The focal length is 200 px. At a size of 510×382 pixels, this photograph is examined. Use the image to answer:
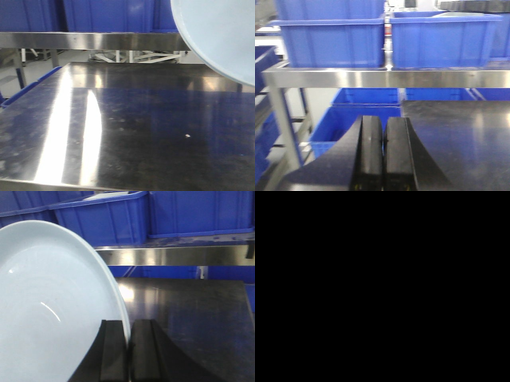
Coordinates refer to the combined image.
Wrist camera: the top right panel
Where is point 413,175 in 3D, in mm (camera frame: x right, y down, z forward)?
(13, 32, 72)

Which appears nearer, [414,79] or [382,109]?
[414,79]

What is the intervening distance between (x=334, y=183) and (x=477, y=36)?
2.269 feet

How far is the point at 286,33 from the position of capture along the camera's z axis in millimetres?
649

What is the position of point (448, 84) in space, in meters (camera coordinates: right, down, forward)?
(0.225, -0.010, 0.630)

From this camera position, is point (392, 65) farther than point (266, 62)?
No

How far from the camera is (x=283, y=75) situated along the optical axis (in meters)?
0.653

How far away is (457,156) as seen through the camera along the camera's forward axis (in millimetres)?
417

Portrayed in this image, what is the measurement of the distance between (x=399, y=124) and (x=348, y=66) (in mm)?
595

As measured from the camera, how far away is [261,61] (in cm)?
92.8

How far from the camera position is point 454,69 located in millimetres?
628

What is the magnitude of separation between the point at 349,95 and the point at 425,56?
883mm

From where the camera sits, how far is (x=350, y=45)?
0.658m

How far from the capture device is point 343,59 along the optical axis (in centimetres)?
68.0

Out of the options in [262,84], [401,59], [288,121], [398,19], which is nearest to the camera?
[398,19]

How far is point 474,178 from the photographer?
363 millimetres

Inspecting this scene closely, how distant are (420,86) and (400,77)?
0.245 feet
